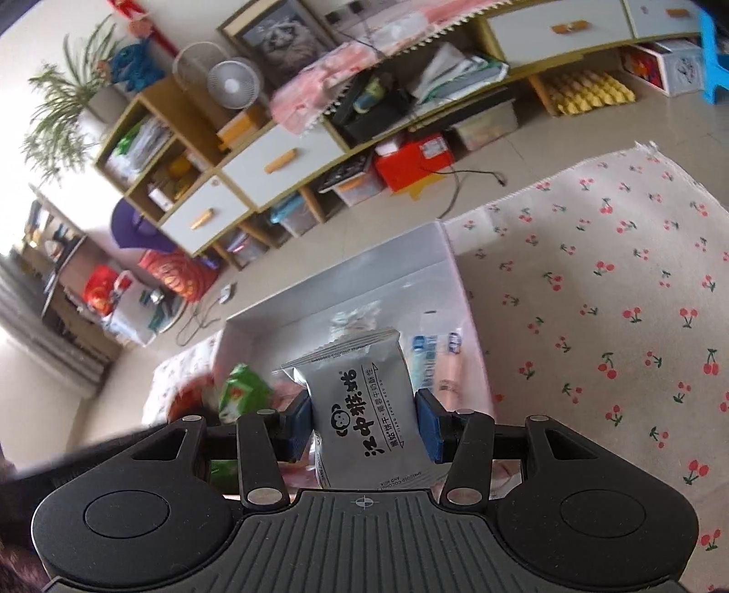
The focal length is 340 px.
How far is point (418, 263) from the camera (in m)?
0.298
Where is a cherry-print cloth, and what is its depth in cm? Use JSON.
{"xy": [615, 297], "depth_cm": 18.7}
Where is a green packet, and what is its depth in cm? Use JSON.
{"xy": [241, 392], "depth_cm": 25.8}
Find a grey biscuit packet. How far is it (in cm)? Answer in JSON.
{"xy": [364, 410], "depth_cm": 12.3}
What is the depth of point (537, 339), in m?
0.209
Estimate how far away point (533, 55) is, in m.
0.641
